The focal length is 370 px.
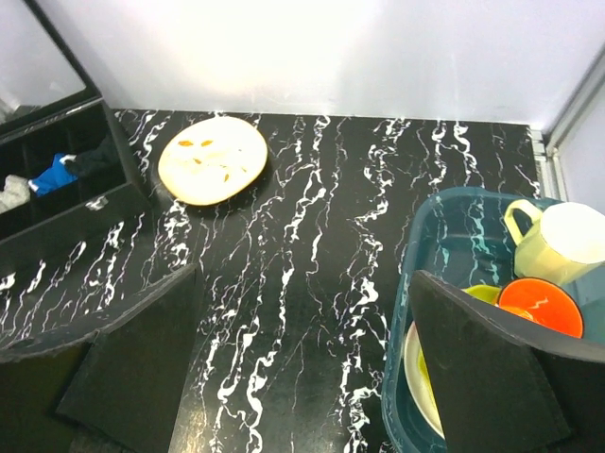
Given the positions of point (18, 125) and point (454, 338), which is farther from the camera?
point (18, 125)

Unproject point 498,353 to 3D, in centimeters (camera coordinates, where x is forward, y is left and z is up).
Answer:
(8.0, -4.2, -2.7)

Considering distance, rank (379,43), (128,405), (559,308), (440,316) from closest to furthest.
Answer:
(128,405) < (440,316) < (559,308) < (379,43)

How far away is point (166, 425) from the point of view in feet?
0.377

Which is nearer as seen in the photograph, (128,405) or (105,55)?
(128,405)

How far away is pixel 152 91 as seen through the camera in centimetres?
74.8

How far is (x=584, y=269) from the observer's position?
42.4 centimetres

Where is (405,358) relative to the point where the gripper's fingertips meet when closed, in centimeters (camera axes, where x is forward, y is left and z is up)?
(30.0, -12.2, -13.6)

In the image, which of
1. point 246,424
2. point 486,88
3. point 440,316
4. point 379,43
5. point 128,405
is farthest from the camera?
point 486,88

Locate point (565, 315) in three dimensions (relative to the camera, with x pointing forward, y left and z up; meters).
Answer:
(0.396, -0.281, -0.092)

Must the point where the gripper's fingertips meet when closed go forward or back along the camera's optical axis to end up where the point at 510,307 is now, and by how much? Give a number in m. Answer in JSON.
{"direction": "forward", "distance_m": 0.265}

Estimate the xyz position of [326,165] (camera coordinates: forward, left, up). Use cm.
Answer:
(66.6, -3.7, 11.7)

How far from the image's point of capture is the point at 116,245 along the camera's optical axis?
2.080 feet

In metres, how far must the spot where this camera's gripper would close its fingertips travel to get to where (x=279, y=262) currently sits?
0.436

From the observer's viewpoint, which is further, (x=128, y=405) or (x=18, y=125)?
(x=18, y=125)

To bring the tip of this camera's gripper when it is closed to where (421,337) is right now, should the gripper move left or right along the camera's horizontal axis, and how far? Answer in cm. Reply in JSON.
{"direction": "right", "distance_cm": 4.4}

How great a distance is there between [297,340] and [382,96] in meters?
0.451

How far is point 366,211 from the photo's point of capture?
610 millimetres

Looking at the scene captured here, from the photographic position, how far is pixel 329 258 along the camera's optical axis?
1.895 ft

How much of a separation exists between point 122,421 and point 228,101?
72.9 cm

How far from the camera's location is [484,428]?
8.6 cm

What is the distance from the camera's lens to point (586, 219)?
43.3cm

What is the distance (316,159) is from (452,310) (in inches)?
23.24

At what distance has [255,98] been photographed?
0.723 m

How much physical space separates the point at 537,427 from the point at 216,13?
662 millimetres

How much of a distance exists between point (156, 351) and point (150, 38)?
683 millimetres

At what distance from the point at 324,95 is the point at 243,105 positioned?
170 mm
